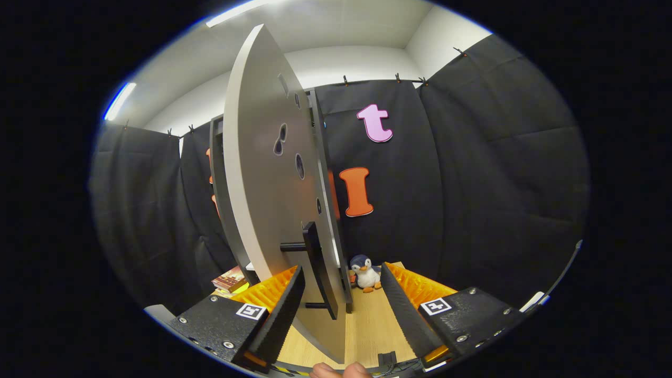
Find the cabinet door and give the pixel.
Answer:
(268, 172)

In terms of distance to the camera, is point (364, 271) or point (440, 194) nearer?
point (364, 271)

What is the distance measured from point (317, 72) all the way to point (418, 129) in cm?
101.9

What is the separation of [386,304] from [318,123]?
82.8 centimetres

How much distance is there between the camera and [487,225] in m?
0.663

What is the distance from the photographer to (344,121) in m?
1.016

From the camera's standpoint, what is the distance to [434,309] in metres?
0.058

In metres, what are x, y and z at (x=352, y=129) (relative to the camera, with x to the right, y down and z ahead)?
(0.101, -0.429, 1.017)

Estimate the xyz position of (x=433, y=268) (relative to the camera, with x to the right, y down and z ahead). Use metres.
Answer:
(0.714, 0.668, 0.994)

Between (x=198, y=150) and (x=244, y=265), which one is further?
(x=198, y=150)

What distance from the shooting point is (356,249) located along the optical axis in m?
1.063

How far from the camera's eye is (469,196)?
0.788 meters

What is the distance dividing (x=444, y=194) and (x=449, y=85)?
32.75 inches

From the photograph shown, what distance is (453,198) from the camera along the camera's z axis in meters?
0.910

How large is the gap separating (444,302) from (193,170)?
1.597 metres

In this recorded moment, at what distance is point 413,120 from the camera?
0.973 m

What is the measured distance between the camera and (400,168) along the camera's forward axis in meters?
1.003
